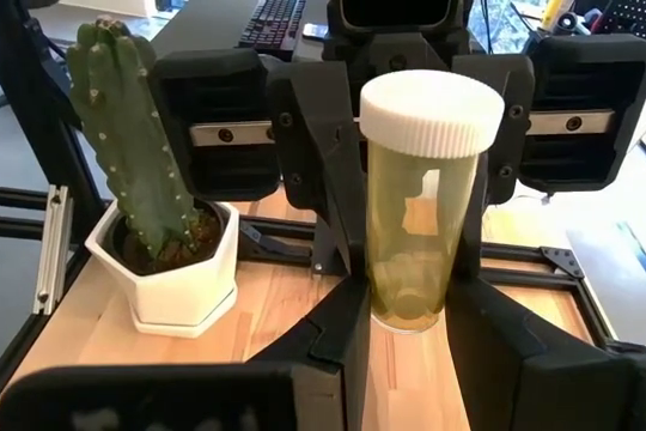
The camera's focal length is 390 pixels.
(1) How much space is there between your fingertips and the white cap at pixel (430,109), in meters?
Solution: 0.055 m
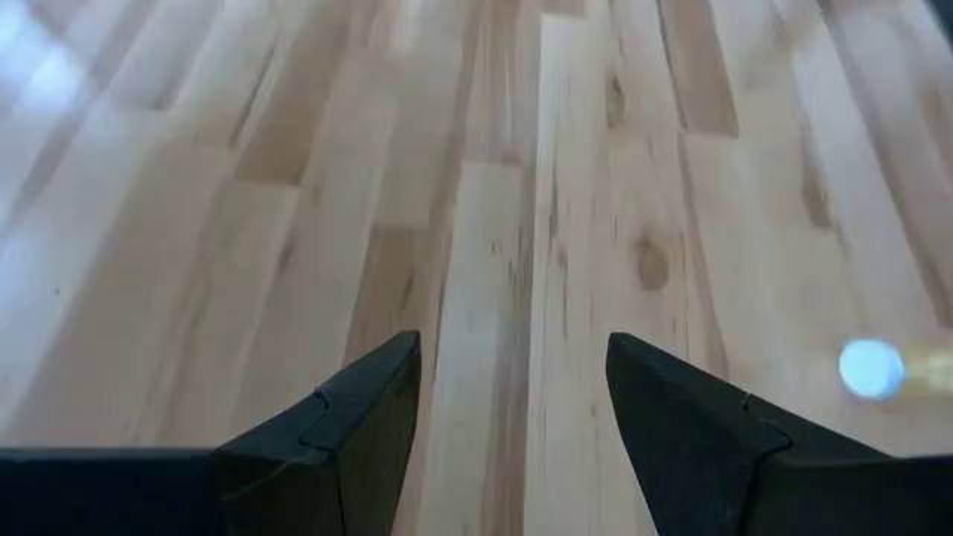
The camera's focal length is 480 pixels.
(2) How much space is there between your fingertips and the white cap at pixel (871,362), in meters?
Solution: 0.209 m
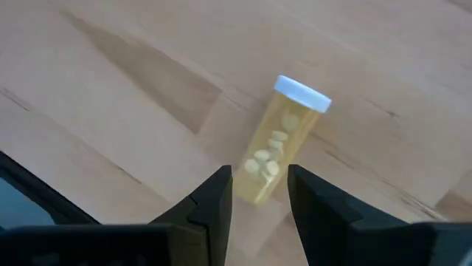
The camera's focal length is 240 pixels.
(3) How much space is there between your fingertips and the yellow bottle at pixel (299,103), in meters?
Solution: 0.037 m
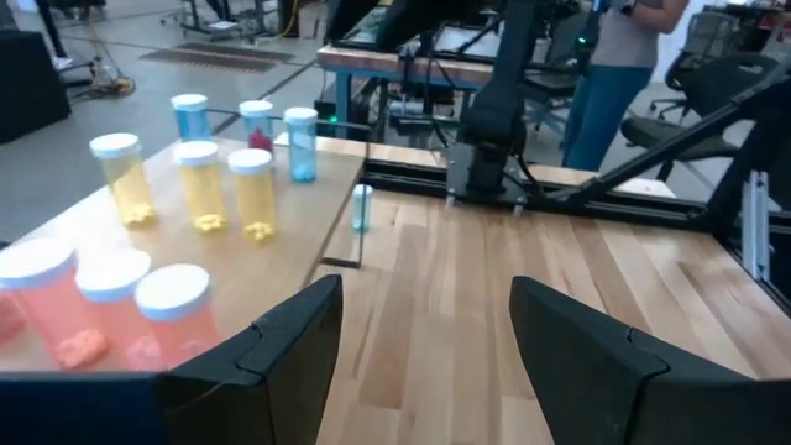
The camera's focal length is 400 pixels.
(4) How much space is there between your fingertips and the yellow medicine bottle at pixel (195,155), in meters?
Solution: 0.214 m
